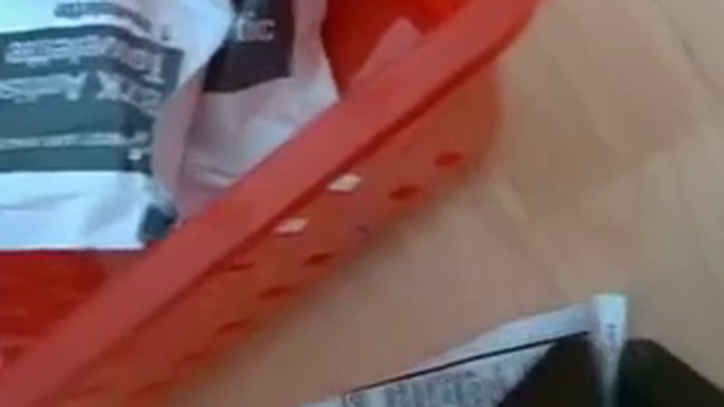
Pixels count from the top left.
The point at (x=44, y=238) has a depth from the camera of 4.2 inches.
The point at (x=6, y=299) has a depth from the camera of 5.6 inches.
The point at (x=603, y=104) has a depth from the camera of 4.3 inches.
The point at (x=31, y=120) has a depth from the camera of 4.4 inches.
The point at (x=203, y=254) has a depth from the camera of 2.7 inches.
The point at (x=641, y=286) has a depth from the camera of 4.0 inches.
